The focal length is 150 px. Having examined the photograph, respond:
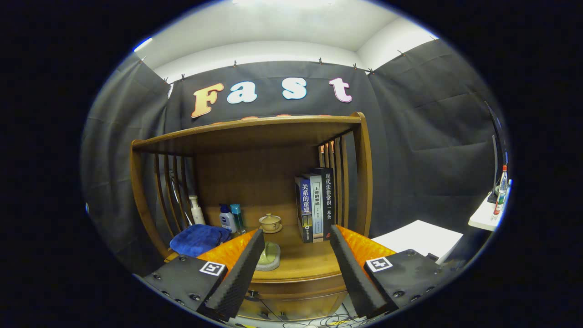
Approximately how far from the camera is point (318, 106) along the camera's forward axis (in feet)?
3.27

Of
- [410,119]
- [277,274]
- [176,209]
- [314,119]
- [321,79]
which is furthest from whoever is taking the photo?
[321,79]

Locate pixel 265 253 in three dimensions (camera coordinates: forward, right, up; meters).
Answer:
(0.325, -0.080, -0.249)

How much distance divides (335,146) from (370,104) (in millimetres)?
994

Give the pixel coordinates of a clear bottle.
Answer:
[501, 189]

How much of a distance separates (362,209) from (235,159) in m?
0.53

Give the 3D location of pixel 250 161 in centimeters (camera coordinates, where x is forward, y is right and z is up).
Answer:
(60.5, -19.1, 4.2)

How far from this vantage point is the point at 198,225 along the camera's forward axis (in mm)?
438

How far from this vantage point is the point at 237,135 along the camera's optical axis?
30.6 centimetres

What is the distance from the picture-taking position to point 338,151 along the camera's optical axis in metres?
0.40

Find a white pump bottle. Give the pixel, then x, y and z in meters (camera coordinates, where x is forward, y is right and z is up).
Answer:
(196, 209), at (0.480, -0.394, -0.181)

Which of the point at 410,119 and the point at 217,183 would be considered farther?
the point at 410,119

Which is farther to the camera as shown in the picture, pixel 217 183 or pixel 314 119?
pixel 217 183

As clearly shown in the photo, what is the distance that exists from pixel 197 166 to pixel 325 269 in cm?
67.6

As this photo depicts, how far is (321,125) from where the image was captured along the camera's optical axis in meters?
0.28

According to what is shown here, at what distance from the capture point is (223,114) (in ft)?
3.02

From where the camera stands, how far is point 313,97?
3.262ft

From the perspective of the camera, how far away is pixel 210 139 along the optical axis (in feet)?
1.00

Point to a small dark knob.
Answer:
(252,294)

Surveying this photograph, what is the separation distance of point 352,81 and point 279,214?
1.33 m
